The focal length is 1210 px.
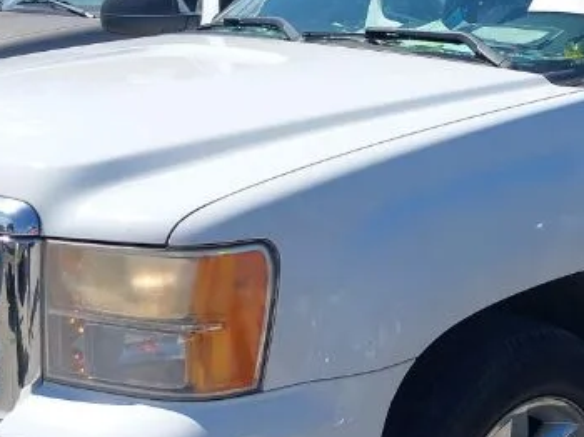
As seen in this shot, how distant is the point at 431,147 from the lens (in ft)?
8.15

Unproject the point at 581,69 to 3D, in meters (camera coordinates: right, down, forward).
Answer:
(0.73, -0.38, 3.01)

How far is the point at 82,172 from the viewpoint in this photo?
2333 mm

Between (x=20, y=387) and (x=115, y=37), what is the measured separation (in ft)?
14.3

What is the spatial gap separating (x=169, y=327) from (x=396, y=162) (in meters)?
0.57

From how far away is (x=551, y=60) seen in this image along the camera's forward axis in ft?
10.1

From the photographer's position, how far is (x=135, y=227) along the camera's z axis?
2.20m

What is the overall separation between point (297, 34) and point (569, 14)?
0.85 meters

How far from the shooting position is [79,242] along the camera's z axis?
2245 mm

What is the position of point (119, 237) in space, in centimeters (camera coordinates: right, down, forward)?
(-30, 3, 221)

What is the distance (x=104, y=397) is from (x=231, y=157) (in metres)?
0.52

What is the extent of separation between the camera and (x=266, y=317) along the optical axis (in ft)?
7.25

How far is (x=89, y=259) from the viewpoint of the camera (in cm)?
224

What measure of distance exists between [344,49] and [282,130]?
891 millimetres

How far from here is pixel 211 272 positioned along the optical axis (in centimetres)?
219

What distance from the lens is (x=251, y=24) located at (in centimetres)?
387

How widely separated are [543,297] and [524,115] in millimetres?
462

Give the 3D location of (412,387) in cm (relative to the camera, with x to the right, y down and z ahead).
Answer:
(25, 35, 250)
